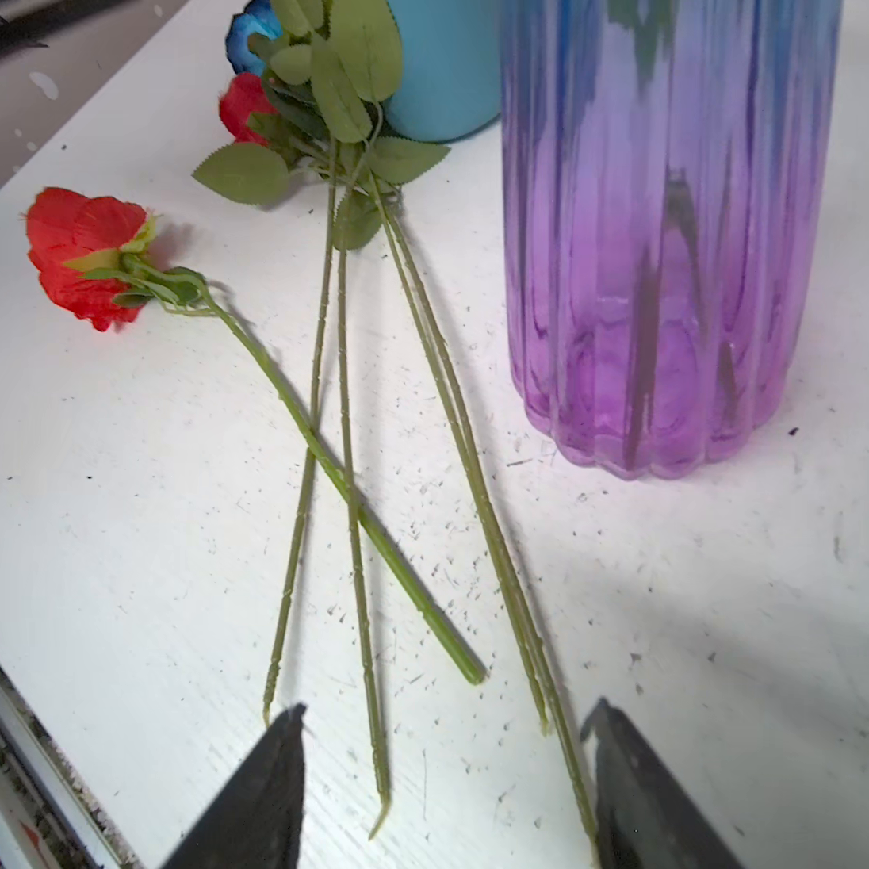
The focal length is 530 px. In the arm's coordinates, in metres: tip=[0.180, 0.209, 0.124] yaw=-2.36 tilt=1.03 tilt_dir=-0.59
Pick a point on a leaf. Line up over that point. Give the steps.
Leaf: pixel (365, 36)
Where the gripper would land: (543, 747)
Error right in the picture ≈ -0.058 m
Error up in the picture ≈ 0.326 m
Picture right, in the arm's axes = (cos(yaw), sin(yaw)) = (cos(-2.36), sin(-2.36)) = (-0.710, -0.704)
Picture up, in the arm's axes = (-sin(yaw), cos(yaw)) = (0.704, -0.710)
Move = error right · picture right + error up · picture up = -0.058 · (-0.710, -0.704) + 0.326 · (0.704, -0.710) = (0.271, -0.191) m
Target = tip + move = (0.180, 0.209) + (0.271, -0.191) = (0.451, 0.018) m
Distance to move = √(0.271² + (-0.191)²) = 0.332 m
Already lined up (within 0.02 m)? 0.332 ≥ 0.02, so no
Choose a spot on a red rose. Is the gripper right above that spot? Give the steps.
Red rose: pixel (79, 231)
Where the gripper would land: (543, 747)
Error right in the picture ≈ -0.261 m
Error up in the picture ≈ 0.270 m
Picture right, in the arm's axes = (cos(yaw), sin(yaw)) = (cos(-2.36), sin(-2.36)) = (-0.710, -0.704)
Picture up, in the arm's axes = (-sin(yaw), cos(yaw)) = (0.704, -0.710)
Move = error right · picture right + error up · picture up = -0.261 · (-0.710, -0.704) + 0.270 · (0.704, -0.710) = (0.375, -0.008) m
Target = tip + move = (0.180, 0.209) + (0.375, -0.008) = (0.555, 0.201) m
Distance to move = √(0.375² + (-0.008)²) = 0.375 m
Lined up (within 0.02 m)? 0.375 ≥ 0.02, so no
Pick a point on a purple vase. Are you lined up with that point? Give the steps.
Purple vase: pixel (667, 86)
Where the gripper would land: (543, 747)
Error right in the picture ≈ 0.055 m
Error up in the picture ≈ 0.101 m
Picture right, in the arm's axes = (cos(yaw), sin(yaw)) = (cos(-2.36), sin(-2.36)) = (-0.710, -0.704)
Picture up, in the arm's axes = (-sin(yaw), cos(yaw)) = (0.704, -0.710)
Move = error right · picture right + error up · picture up = 0.055 · (-0.710, -0.704) + 0.101 · (0.704, -0.710) = (0.032, -0.110) m
Target = tip + move = (0.180, 0.209) + (0.032, -0.110) = (0.212, 0.099) m
Distance to move = √(0.032² + (-0.110)²) = 0.115 m
Lined up (within 0.02 m)? 0.115 ≥ 0.02, so no
